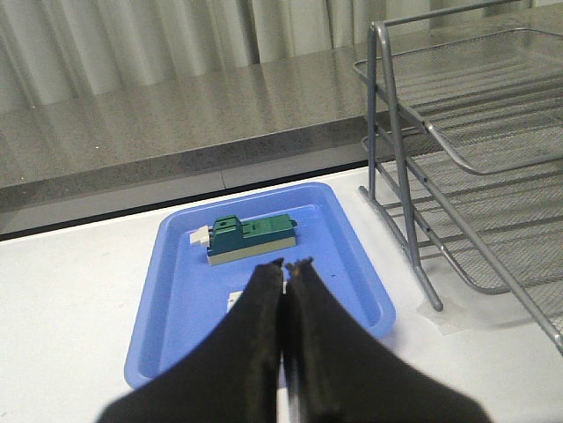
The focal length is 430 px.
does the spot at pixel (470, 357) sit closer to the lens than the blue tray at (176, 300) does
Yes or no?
yes

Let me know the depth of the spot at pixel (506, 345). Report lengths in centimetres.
approximately 38.8 cm

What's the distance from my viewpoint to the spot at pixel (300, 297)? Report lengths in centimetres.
approximately 9.3 cm

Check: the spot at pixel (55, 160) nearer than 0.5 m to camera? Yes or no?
no

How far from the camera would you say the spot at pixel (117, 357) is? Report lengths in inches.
approximately 18.1 in

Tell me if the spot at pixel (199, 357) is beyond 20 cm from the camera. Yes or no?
no

